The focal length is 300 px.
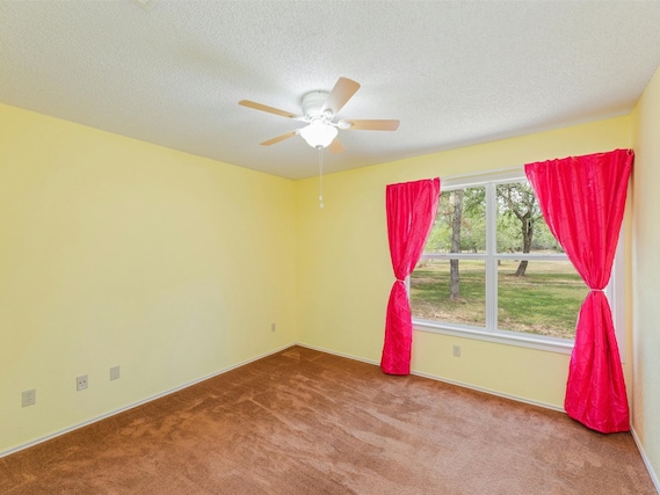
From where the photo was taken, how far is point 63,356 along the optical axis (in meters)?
2.37

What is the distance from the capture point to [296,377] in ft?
10.8

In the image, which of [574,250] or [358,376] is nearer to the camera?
[574,250]

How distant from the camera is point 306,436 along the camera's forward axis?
7.42 feet

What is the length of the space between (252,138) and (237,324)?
2.19 m

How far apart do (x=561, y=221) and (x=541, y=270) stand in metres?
0.54

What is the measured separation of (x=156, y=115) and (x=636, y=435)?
13.9ft

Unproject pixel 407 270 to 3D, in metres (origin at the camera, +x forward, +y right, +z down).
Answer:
(3.33, 0.88, 0.26)

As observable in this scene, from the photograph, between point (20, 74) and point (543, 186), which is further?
point (543, 186)

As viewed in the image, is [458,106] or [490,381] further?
[490,381]

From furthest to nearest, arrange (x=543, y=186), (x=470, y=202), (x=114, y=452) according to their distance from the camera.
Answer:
1. (x=470, y=202)
2. (x=543, y=186)
3. (x=114, y=452)

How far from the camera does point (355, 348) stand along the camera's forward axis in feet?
12.6

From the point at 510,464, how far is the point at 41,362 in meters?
3.42

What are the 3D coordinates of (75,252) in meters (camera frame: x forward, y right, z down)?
(2.45, -2.06, 0.04)

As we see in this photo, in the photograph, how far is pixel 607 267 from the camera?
2283 millimetres

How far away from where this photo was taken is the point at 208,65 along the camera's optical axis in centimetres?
167

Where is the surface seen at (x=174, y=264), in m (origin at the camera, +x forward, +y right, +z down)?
(3.10, -1.60, 0.18)

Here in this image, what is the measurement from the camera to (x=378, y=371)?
11.2 feet

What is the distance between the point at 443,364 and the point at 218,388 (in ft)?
7.76

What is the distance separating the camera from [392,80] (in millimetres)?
1797

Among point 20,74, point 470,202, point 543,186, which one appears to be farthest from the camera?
point 470,202

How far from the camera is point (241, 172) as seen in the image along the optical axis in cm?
374

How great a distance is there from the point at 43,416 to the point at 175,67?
8.78ft
